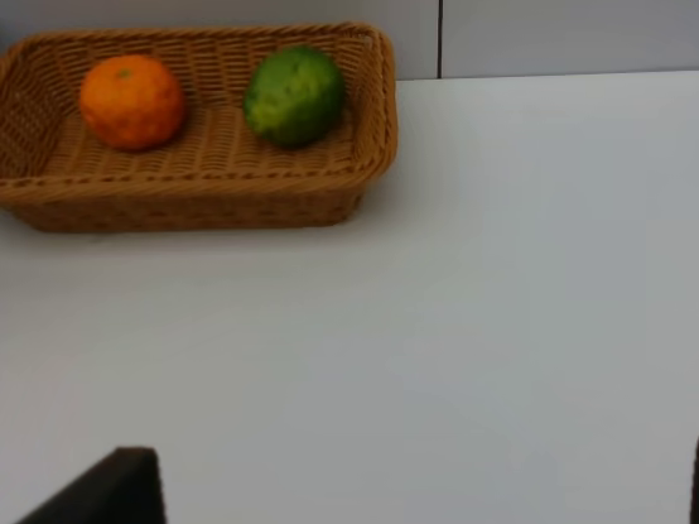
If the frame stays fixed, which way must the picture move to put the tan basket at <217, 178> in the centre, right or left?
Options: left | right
right
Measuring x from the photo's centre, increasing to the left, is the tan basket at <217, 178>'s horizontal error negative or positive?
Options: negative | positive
positive
